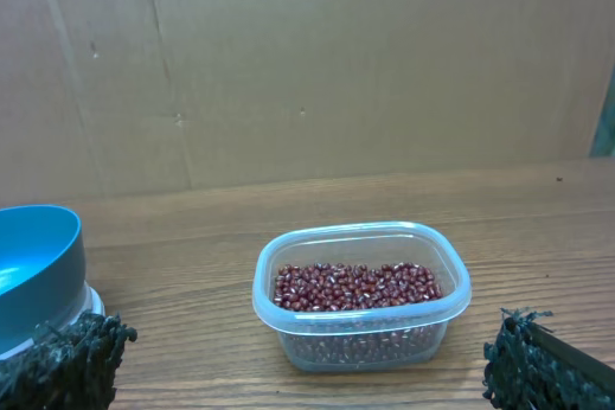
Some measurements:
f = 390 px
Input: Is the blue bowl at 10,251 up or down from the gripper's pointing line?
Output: Go down.
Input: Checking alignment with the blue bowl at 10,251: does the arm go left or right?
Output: The answer is left.
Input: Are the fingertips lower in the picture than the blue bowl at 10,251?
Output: Yes.
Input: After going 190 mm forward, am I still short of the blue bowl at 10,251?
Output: yes
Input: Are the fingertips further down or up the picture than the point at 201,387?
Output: In the picture, the fingertips appear further up.
